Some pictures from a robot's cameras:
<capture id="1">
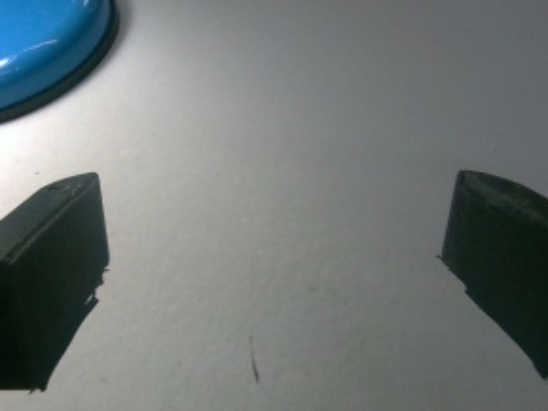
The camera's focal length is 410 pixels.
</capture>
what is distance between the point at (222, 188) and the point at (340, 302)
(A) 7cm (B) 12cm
A

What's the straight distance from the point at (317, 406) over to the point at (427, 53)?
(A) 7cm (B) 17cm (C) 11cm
B

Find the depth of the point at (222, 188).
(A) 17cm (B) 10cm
A

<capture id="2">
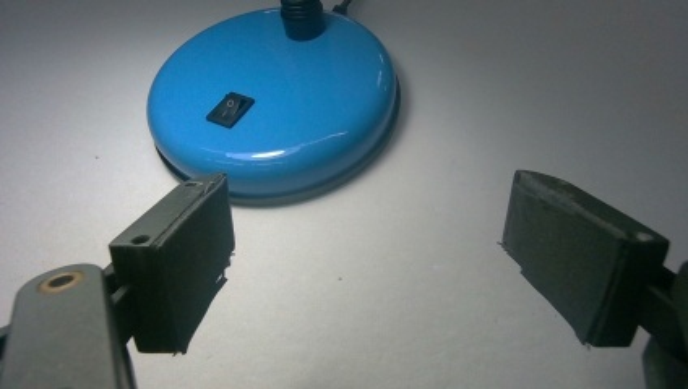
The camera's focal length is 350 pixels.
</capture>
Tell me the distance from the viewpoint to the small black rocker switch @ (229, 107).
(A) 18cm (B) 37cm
A

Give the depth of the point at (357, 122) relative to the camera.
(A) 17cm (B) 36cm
A

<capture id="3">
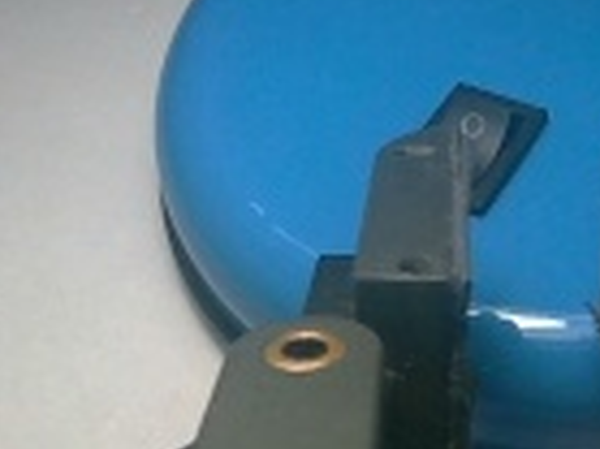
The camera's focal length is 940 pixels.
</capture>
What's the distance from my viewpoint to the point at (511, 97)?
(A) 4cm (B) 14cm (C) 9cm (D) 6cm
B

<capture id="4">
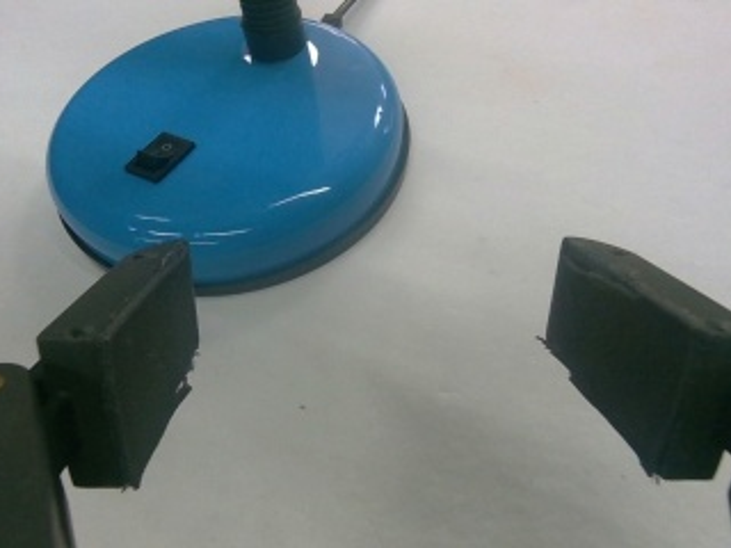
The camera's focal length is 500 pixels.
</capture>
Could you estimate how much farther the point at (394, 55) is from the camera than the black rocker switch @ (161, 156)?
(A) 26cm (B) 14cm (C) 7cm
C

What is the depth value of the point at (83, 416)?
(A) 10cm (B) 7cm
B

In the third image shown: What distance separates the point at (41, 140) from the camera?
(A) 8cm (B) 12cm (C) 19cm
C

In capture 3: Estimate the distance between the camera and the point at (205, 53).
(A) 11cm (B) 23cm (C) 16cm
C

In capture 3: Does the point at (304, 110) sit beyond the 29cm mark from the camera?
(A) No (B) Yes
A

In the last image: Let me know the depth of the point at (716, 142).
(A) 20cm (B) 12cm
A

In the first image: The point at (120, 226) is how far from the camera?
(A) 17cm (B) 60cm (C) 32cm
A

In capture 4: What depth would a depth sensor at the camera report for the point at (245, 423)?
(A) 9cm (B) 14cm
B

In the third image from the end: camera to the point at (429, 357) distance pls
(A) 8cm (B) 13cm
B

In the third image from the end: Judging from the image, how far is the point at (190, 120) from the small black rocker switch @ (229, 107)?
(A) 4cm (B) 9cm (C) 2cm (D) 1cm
C

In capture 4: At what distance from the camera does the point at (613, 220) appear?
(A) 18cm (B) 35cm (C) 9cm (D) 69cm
A

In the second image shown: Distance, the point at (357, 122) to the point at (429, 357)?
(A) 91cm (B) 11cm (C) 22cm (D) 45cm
B

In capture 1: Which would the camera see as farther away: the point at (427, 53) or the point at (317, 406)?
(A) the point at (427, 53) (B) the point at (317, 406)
A

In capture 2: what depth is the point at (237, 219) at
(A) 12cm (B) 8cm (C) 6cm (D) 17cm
D

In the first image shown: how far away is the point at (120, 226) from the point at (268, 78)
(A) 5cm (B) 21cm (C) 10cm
C

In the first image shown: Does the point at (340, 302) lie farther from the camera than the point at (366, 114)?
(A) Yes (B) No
B

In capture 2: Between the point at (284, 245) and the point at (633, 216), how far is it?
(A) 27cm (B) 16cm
B

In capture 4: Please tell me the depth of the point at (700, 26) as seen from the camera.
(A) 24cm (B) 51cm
A

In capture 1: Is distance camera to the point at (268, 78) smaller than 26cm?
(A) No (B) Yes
B

